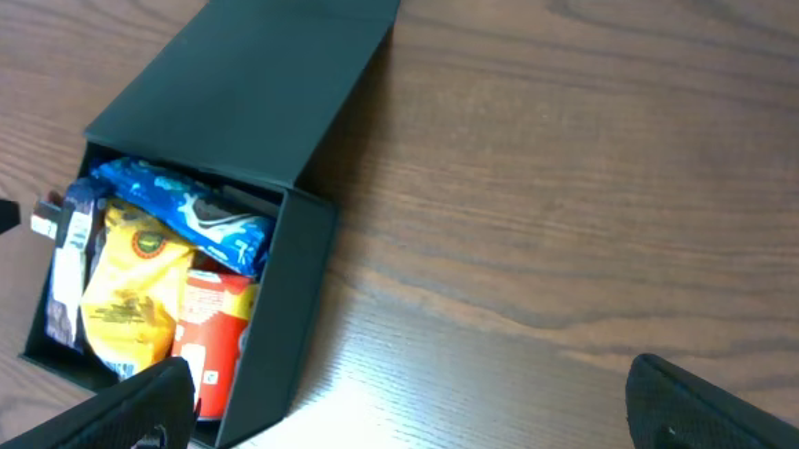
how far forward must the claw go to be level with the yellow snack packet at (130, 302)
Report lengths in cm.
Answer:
20.9 centimeters.
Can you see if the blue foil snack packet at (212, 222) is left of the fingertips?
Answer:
Yes.
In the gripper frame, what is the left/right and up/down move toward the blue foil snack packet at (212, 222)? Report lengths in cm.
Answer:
Left: 13.3 centimeters and down: 5.4 centimeters.
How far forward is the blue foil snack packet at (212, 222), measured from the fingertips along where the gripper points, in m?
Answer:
0.209 meters.
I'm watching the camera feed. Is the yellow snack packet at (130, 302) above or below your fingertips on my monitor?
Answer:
Above.
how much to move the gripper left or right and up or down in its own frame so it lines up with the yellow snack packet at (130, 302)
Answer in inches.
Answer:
Left: 8.2 inches and down: 4.8 inches.
